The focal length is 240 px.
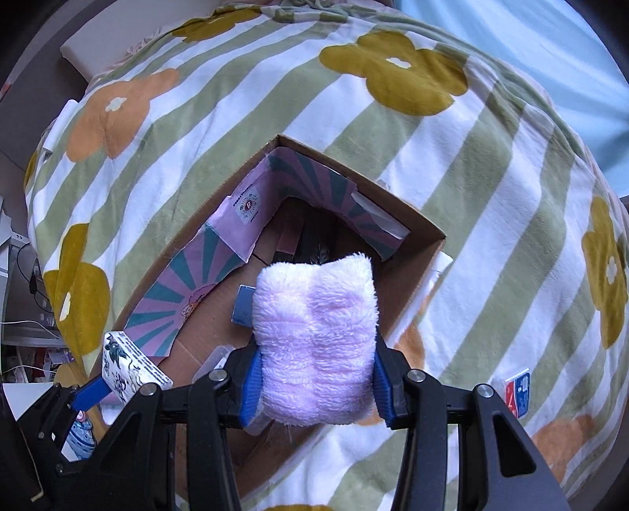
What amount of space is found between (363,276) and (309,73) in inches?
14.84

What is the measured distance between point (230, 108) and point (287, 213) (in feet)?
0.734

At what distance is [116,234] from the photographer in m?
0.300

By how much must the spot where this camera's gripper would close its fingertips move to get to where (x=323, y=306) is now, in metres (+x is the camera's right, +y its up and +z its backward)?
(0.003, 0.021, 0.035)

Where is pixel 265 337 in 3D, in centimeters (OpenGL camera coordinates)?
(-1.9, -2.9, -9.6)

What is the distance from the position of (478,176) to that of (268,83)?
349mm

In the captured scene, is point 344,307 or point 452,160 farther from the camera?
point 452,160

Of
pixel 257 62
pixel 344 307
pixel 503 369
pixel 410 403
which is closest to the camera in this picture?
pixel 410 403

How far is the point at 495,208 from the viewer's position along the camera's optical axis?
24.0cm

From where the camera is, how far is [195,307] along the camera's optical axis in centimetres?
24.9

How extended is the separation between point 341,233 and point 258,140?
6.76 inches

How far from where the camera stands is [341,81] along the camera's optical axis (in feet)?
0.945

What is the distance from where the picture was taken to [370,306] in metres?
0.094

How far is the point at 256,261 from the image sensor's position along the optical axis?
0.260m

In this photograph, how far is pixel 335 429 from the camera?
0.728 ft

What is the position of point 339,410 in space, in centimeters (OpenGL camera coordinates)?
(1.2, -6.2, -9.0)

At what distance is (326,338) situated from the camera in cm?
9.3

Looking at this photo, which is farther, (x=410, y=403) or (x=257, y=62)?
(x=257, y=62)

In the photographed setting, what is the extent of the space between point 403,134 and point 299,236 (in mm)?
193

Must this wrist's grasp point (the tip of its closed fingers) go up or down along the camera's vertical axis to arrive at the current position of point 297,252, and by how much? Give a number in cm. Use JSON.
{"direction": "up", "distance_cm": 5.0}

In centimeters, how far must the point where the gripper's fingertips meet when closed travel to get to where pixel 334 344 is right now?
3.8

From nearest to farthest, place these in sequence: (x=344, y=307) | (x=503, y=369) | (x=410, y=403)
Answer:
1. (x=410, y=403)
2. (x=344, y=307)
3. (x=503, y=369)

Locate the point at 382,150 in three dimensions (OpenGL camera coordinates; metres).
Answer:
(0.088, 0.145, -0.268)

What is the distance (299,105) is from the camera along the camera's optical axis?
0.291 meters

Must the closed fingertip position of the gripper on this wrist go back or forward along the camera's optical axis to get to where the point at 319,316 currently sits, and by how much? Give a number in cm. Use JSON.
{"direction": "back", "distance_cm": 3.5}

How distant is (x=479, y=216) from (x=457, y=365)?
0.599 ft

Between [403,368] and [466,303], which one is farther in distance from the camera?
[466,303]
